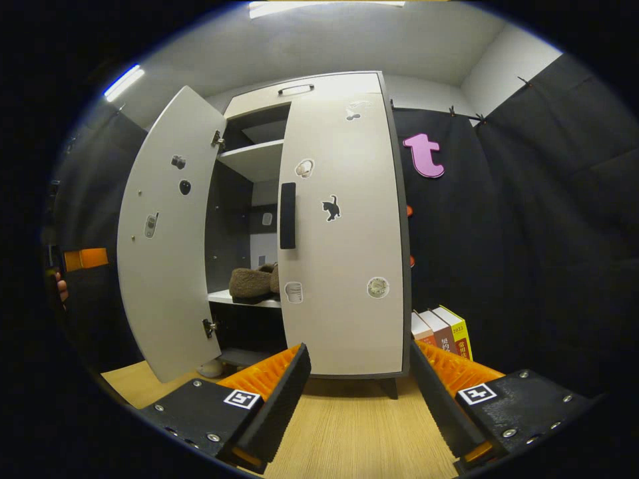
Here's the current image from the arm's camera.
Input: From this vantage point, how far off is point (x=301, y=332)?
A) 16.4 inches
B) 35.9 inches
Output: A
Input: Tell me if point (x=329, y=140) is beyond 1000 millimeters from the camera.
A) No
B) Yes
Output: A
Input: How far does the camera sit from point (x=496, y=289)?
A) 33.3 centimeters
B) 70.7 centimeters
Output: B
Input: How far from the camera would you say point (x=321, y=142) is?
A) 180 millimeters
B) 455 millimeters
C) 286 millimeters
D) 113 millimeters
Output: B
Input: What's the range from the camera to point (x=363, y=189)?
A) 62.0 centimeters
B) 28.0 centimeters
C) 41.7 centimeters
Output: C
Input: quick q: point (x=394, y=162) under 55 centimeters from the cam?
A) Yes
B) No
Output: A
